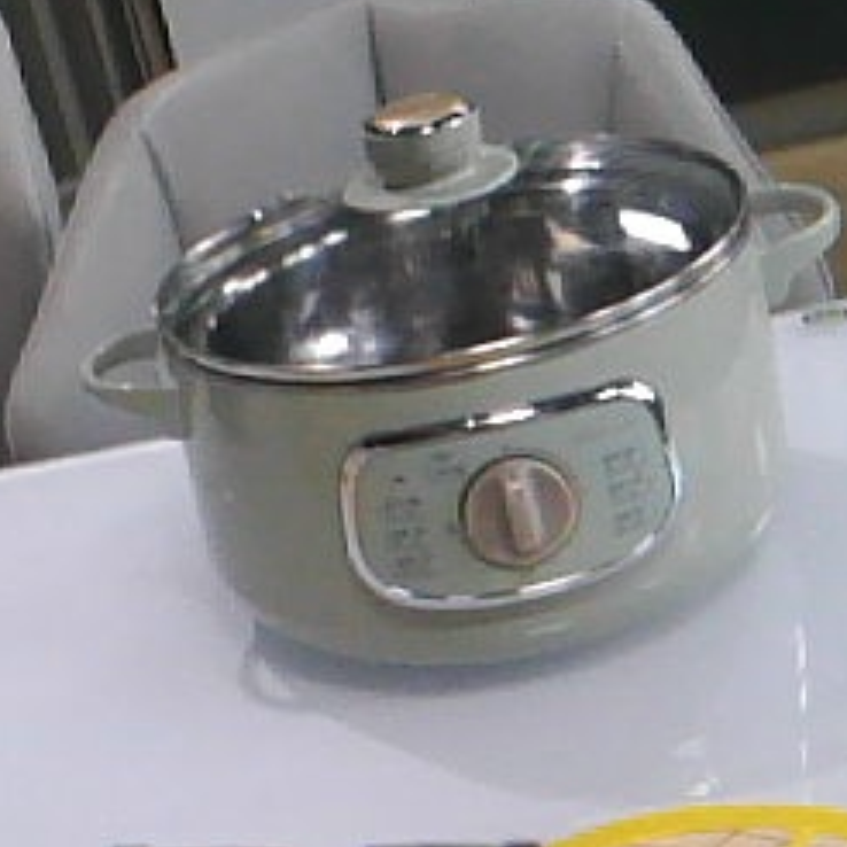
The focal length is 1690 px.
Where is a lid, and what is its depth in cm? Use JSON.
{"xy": [469, 266], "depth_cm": 63.1}
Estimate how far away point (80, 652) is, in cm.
74.7
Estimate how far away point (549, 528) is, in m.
0.596
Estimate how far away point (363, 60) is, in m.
1.069
